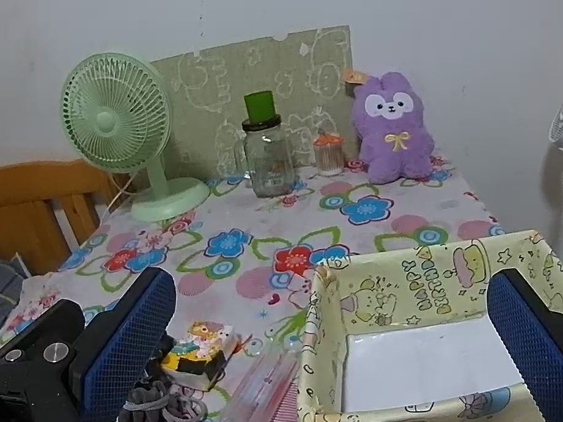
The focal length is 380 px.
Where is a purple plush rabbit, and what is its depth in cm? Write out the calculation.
Position in the image: (395, 144)
Endpoints: (359, 134), (423, 121)
Apparent span = √((423 − 359)² + (134 − 121)²) = 65 px
Actual span ≈ 12.0 cm
Distance = focal length × actual span ÷ apparent span = 380 × 12.0 ÷ 65 = 70.2 cm
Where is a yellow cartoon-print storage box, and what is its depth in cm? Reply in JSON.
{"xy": [436, 284], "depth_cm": 30.2}
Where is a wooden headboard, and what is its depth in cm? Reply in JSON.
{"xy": [15, 207], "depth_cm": 80.5}
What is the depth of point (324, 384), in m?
0.210
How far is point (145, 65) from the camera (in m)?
0.539
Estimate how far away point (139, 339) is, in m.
0.080
